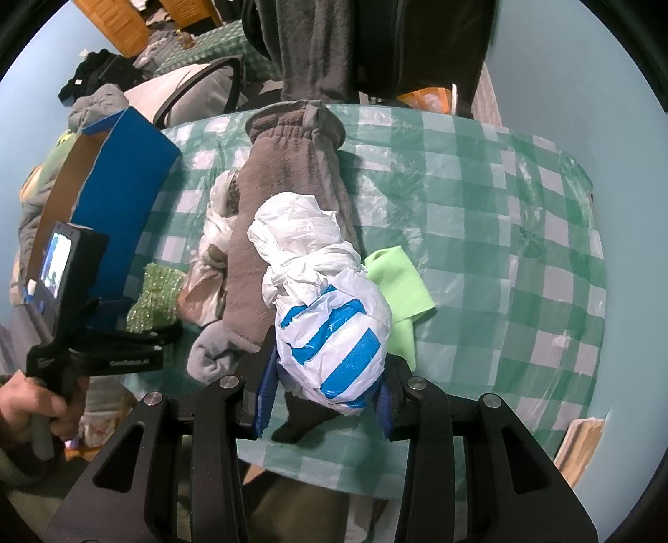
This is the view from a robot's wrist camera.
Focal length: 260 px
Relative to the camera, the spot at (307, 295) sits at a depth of 9 cm.
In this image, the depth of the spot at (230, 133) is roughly 28 cm.
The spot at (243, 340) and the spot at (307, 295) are 11 cm apart.
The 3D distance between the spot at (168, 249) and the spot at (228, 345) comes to 16 cm.
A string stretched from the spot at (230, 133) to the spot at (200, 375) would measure 28 cm.
